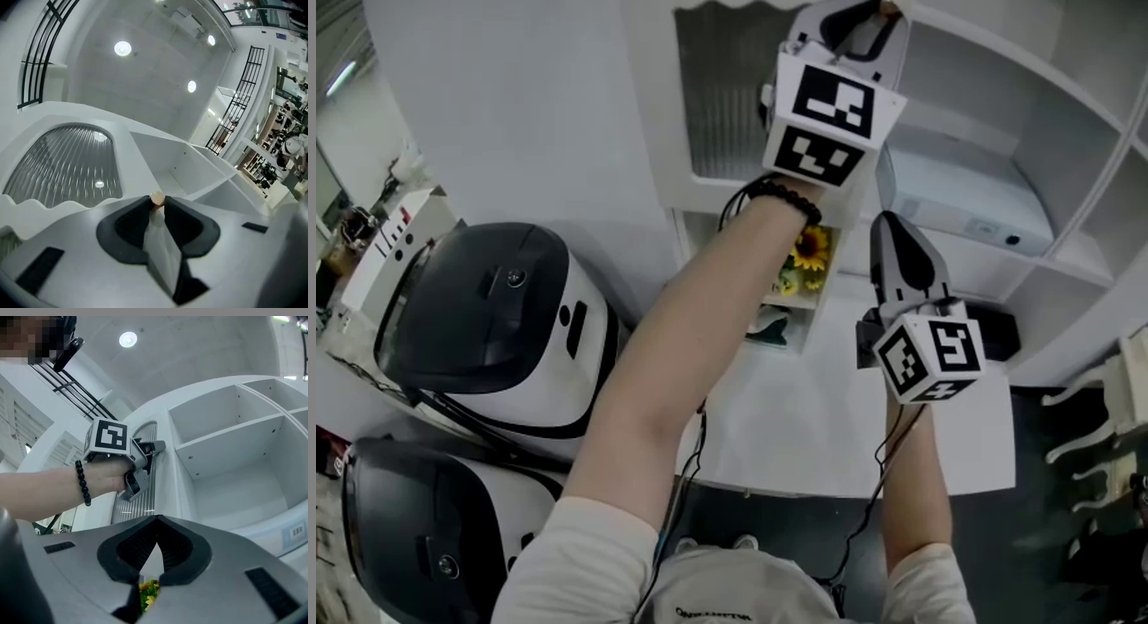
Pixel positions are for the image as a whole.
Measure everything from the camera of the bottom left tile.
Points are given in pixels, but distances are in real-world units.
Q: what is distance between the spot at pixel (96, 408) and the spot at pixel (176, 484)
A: 101.8 inches.
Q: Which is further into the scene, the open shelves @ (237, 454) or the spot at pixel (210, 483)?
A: The spot at pixel (210, 483).
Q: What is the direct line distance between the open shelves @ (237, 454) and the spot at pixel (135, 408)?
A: 145.9 inches.
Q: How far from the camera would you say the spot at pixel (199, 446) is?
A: 10.3 inches.
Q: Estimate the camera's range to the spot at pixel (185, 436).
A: 23.2 inches.
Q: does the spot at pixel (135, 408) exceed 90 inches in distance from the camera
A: Yep.
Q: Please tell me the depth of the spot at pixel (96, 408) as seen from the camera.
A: 69.9 inches.
